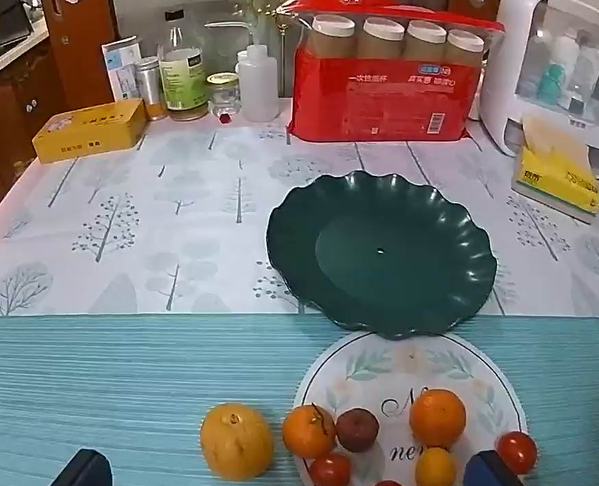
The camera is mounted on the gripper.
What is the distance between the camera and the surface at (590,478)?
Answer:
around 10 inches
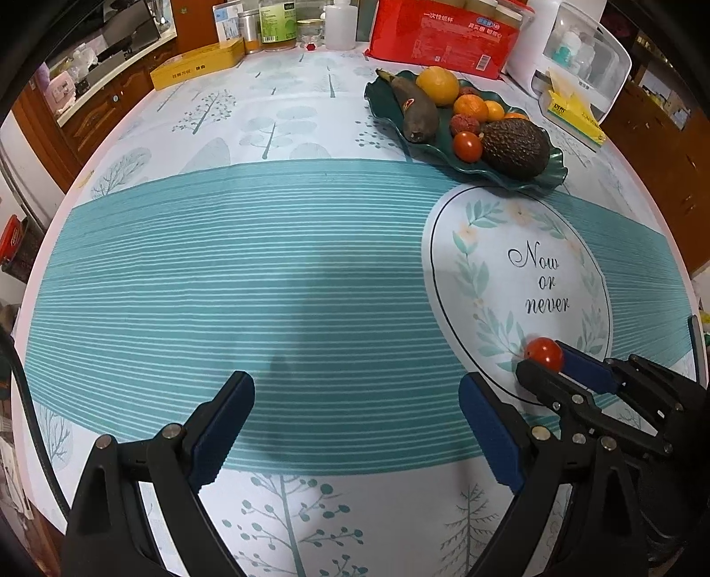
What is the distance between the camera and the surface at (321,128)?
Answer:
around 9 inches
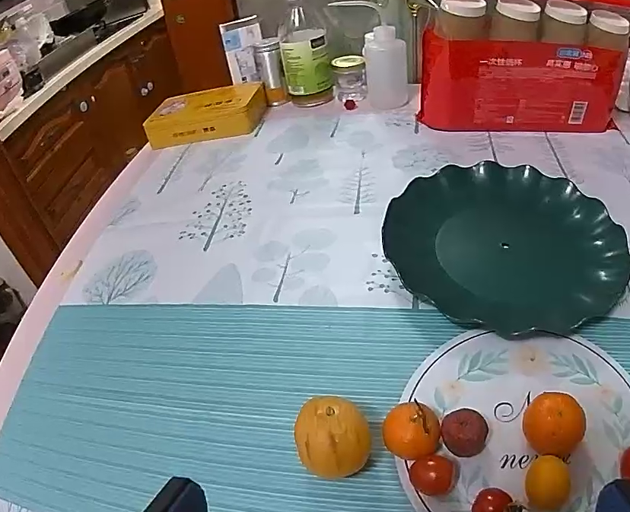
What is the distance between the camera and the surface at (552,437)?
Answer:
around 10 inches
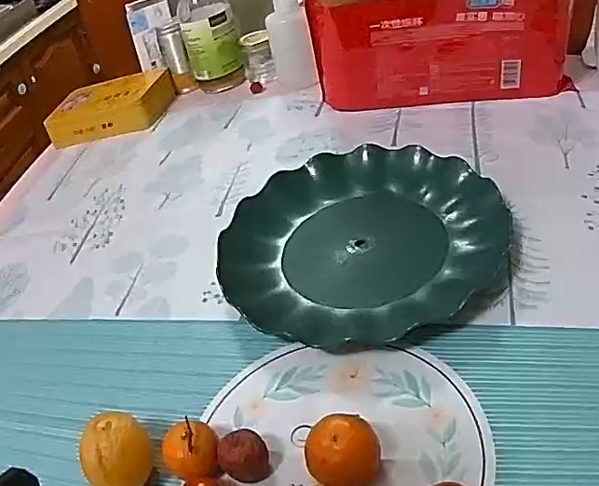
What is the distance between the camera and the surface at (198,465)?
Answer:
around 13 inches
